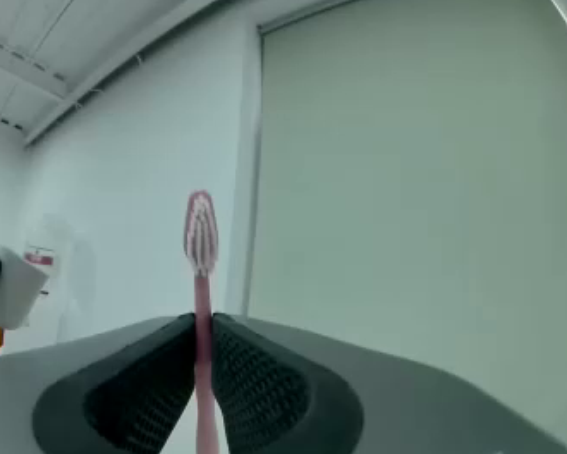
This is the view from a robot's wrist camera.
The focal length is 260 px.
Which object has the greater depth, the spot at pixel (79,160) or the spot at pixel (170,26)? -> The spot at pixel (79,160) is farther.
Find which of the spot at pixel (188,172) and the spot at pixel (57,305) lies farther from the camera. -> Probably the spot at pixel (57,305).
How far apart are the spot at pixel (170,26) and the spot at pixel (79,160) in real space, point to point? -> Just about 133 cm.
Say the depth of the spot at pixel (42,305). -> Depth: 109 cm.
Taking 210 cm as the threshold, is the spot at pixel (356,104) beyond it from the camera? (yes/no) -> no
